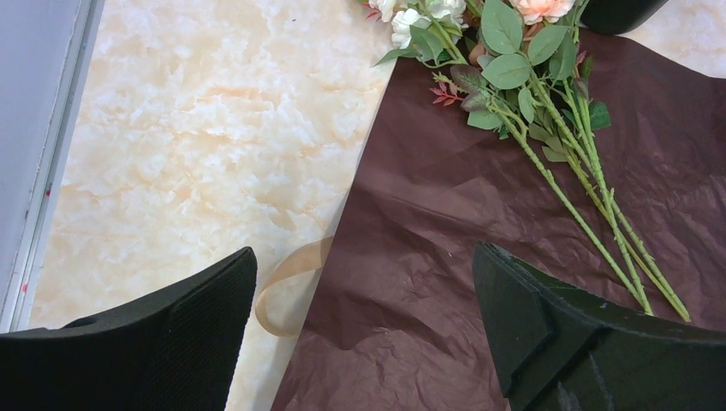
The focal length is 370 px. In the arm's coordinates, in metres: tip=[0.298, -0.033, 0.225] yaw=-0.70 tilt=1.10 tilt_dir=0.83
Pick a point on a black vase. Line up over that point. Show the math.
Black vase: at (613, 17)
Spot straight below the gripper: (351, 275)
Error right in the image ≈ 0.278 m
Error up in the image ≈ 0.275 m
Image right, in the arm's axes = (cos(yaw), sin(yaw)) = (cos(-0.70), sin(-0.70)) = (0.765, -0.644)
Image up, in the arm's axes = (-sin(yaw), cos(yaw)) = (0.644, 0.765)
Move = error right · image right + error up · image up = 0.278 · (0.765, -0.644) + 0.275 · (0.644, 0.765) = (0.390, 0.031) m
Target = tip + move = (0.298, -0.033) + (0.390, 0.031) = (0.688, -0.002) m
Length of the move = √(0.390² + 0.031²) = 0.391 m
Already lined up (within 0.02 m)? 0.391 ≥ 0.02, so no
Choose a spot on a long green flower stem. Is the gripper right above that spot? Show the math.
Long green flower stem: at (505, 115)
Spot straight below the gripper: (351, 275)
Error right in the image ≈ 0.148 m
Error up in the image ≈ 0.155 m
Image right, in the arm's axes = (cos(yaw), sin(yaw)) = (cos(-0.70), sin(-0.70)) = (0.765, -0.644)
Image up, in the arm's axes = (-sin(yaw), cos(yaw)) = (0.644, 0.765)
Move = error right · image right + error up · image up = 0.148 · (0.765, -0.644) + 0.155 · (0.644, 0.765) = (0.213, 0.023) m
Target = tip + move = (0.298, -0.033) + (0.213, 0.023) = (0.511, -0.010) m
Length of the move = √(0.213² + 0.023²) = 0.214 m
Lined up (within 0.02 m)? 0.214 ≥ 0.02, so no
